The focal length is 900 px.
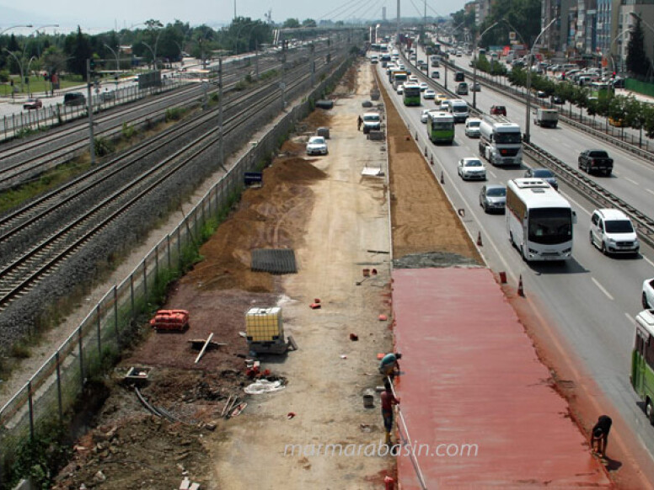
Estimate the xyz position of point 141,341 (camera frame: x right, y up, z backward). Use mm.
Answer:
(-5337, -2779, -26320)

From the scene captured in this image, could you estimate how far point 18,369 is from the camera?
77.8 ft

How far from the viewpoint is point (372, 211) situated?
156ft

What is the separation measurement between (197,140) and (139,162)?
43.9 feet

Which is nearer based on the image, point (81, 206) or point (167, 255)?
point (167, 255)

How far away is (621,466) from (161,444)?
383 inches

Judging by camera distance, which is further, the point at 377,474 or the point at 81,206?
the point at 81,206

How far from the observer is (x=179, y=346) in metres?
26.0

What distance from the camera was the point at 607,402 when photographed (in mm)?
21564

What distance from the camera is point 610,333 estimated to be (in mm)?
26649

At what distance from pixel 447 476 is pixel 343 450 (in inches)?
122

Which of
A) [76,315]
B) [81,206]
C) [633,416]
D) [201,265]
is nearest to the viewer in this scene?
[633,416]

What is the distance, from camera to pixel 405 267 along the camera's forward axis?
3383 centimetres

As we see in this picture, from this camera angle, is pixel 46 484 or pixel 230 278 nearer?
pixel 46 484

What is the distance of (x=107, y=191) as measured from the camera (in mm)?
50177

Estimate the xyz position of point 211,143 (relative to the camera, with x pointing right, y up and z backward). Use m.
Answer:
(-9.07, 8.03, -71.99)

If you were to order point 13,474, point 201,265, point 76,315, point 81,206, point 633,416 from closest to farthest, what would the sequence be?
point 13,474
point 633,416
point 76,315
point 201,265
point 81,206

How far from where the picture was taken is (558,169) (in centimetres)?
5480

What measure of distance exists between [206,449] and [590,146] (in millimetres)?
58931

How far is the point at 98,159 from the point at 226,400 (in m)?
44.0

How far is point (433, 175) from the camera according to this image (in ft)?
188

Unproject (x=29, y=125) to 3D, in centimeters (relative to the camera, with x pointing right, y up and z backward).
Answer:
(-2558, 1037, -7941)

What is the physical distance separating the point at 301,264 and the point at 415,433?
17.8 meters
